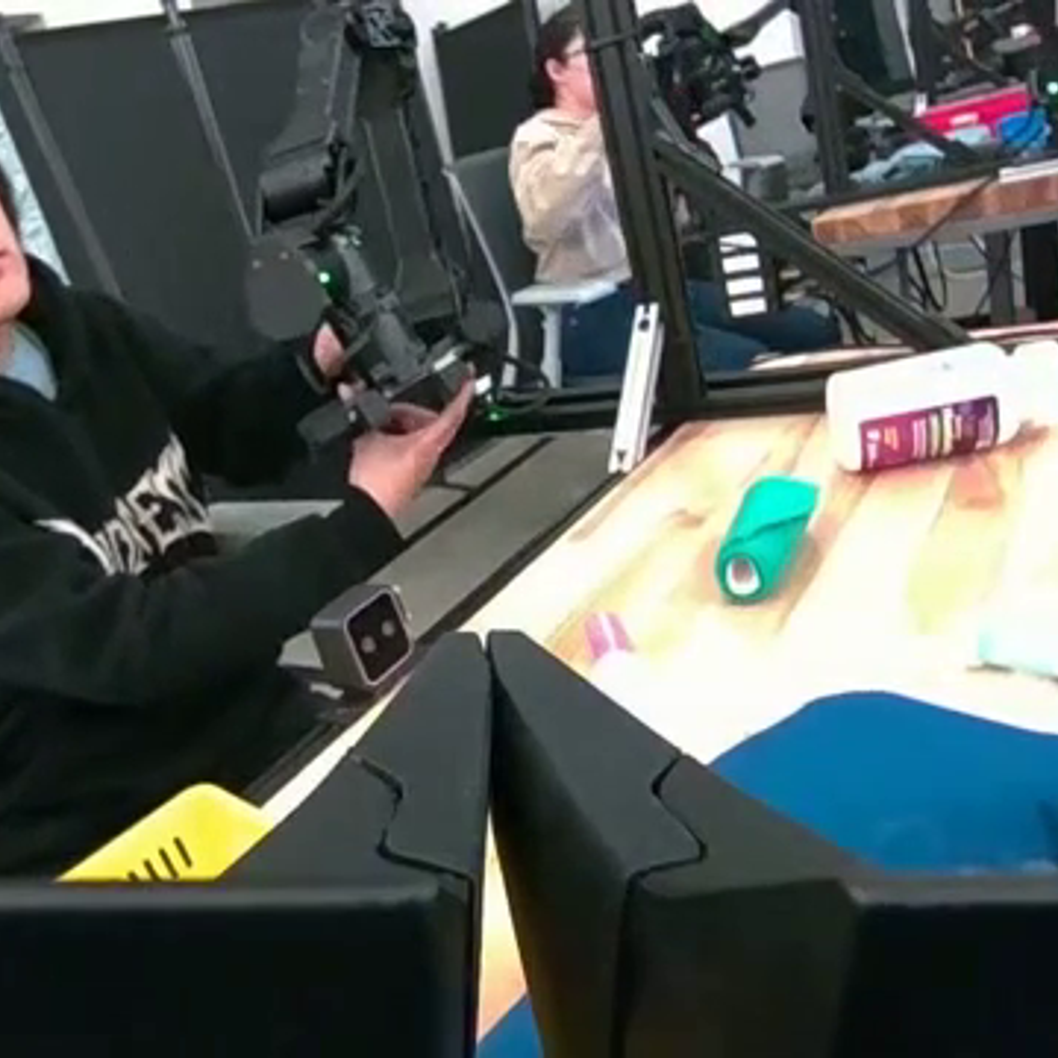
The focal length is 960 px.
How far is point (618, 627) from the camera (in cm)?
51.6
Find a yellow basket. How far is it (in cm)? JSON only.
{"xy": [201, 827], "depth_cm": 36.5}
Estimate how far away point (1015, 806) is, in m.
0.285
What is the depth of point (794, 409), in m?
0.775
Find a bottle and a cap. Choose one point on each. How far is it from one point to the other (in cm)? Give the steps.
Bottle: at (933, 407), depth ≈ 58.9 cm
Cap: at (1044, 371), depth ≈ 57.8 cm
Difference across the image ≈ 6.6 cm
Depth difference = 58.9 − 57.8 = 1.1 cm
Straight-line distance = √(difference across the image² + depth difference²) = √(6.6² + 1.1²) = 6.7 cm
